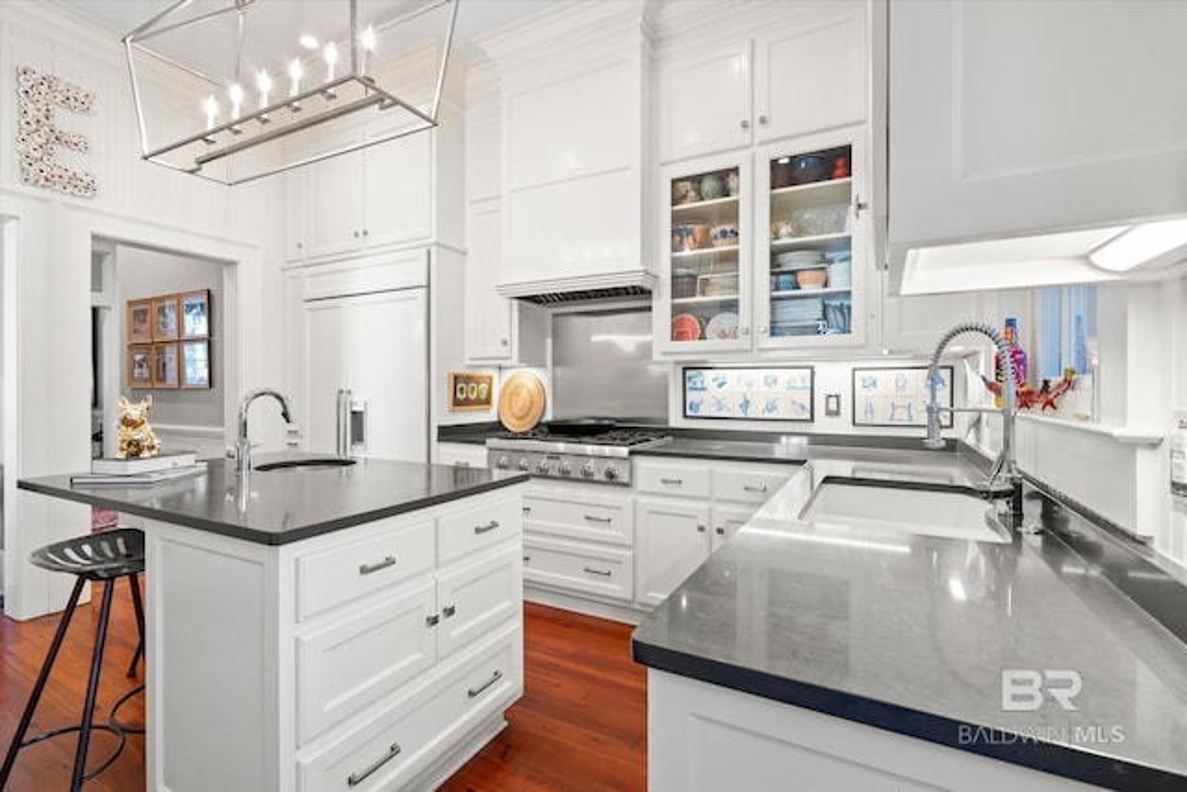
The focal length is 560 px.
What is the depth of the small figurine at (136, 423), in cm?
187.4
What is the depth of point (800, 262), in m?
2.748
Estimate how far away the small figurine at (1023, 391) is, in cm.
142.8
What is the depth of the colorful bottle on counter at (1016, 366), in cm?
162.5
